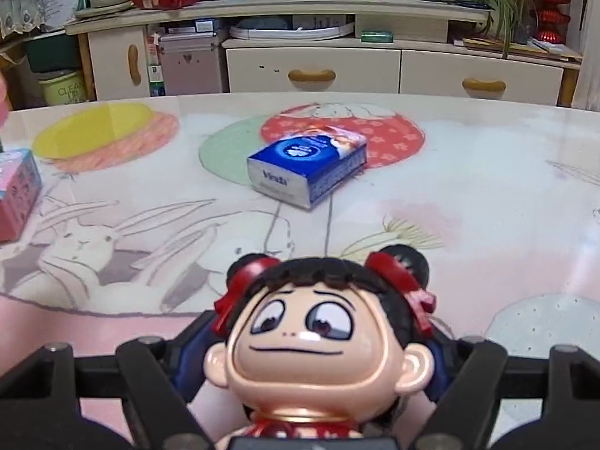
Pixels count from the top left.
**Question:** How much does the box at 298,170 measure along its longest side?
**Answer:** It's about 7.8 centimeters long.

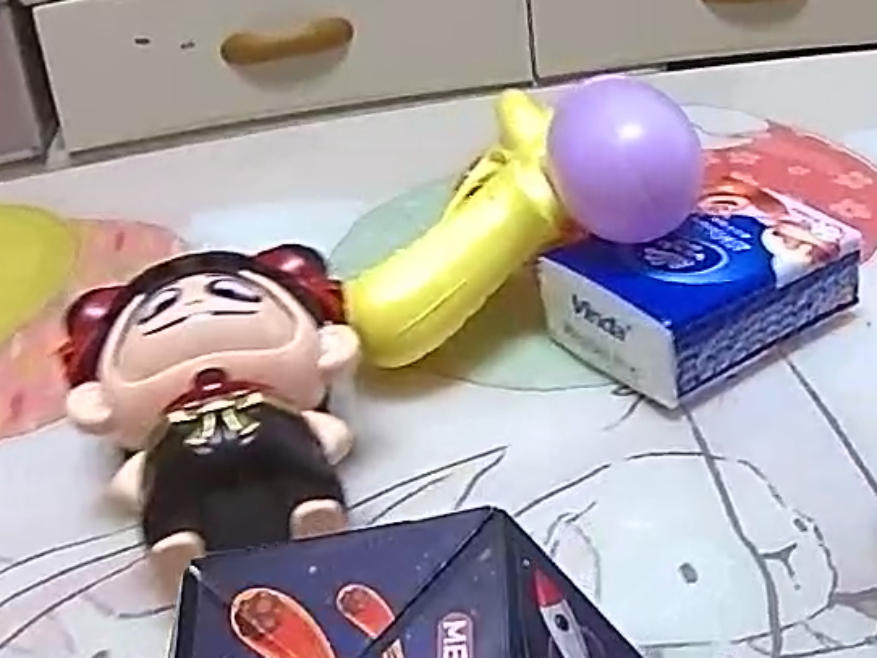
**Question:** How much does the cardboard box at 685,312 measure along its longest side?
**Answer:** It's about 7.9 centimeters long.

